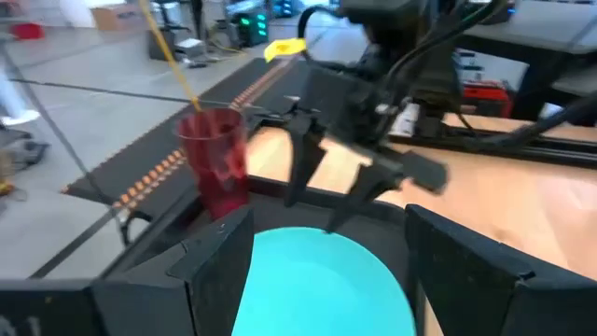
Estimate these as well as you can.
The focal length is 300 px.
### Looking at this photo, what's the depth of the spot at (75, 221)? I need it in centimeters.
163.6 centimeters

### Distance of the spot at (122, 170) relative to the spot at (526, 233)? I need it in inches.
86.3 inches

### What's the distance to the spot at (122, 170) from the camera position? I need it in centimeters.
200.6 centimeters

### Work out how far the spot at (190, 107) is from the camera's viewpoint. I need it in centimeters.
277.8 centimeters

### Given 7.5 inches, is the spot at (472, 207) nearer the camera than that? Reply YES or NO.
NO

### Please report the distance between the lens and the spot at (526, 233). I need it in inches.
16.4 inches

